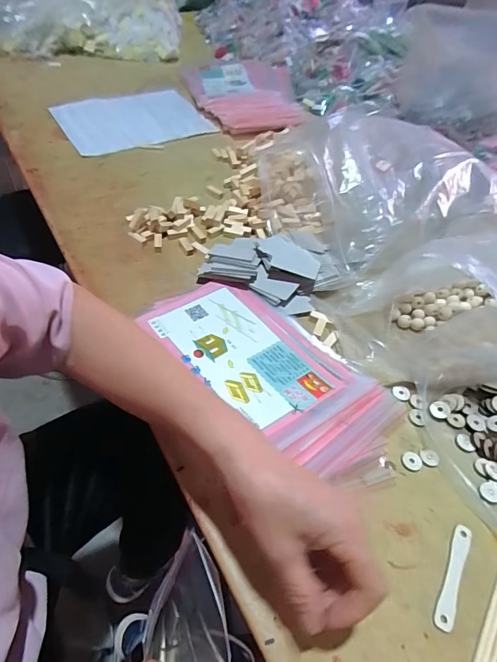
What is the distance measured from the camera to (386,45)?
1038 mm

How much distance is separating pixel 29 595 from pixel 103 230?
1.550ft

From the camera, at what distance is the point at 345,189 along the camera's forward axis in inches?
21.47

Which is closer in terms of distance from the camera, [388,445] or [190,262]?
[388,445]

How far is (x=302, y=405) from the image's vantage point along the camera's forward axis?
16.86 inches

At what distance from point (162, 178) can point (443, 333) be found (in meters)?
0.516

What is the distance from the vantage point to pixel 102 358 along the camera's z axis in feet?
1.078

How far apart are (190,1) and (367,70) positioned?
0.795m

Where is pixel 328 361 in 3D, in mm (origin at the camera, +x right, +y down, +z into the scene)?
(90, 38, 477)

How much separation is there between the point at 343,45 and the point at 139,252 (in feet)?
2.788

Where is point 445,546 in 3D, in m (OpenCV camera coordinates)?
(0.176, 0.195, 0.367)

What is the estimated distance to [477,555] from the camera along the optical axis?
36.6cm

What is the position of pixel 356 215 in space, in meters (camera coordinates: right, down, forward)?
(0.132, -0.141, 0.541)

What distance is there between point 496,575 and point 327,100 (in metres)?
0.955

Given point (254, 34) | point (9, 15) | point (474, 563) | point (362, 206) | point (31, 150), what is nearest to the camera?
point (474, 563)

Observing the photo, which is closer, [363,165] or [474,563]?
[474,563]

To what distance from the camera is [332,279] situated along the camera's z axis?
55.3 centimetres

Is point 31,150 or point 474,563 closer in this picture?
point 474,563

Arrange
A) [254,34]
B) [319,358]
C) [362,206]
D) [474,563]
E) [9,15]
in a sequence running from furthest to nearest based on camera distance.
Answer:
[254,34], [9,15], [362,206], [319,358], [474,563]

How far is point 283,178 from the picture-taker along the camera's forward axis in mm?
677

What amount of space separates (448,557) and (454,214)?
0.443 meters

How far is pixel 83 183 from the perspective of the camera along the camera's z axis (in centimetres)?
66.1

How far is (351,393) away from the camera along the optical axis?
0.440 m
